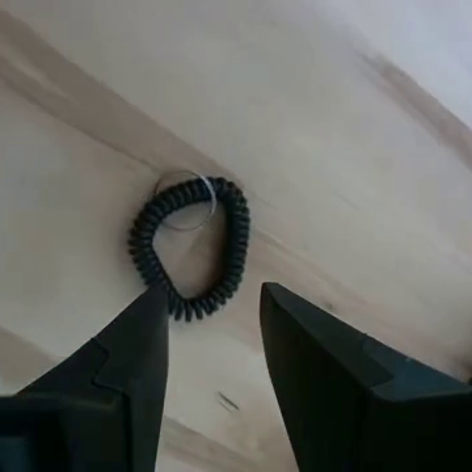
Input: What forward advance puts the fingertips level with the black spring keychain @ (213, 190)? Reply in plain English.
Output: The forward offset of the black spring keychain @ (213, 190) from the gripper's fingertips along the gripper's axis is 0.066 m.
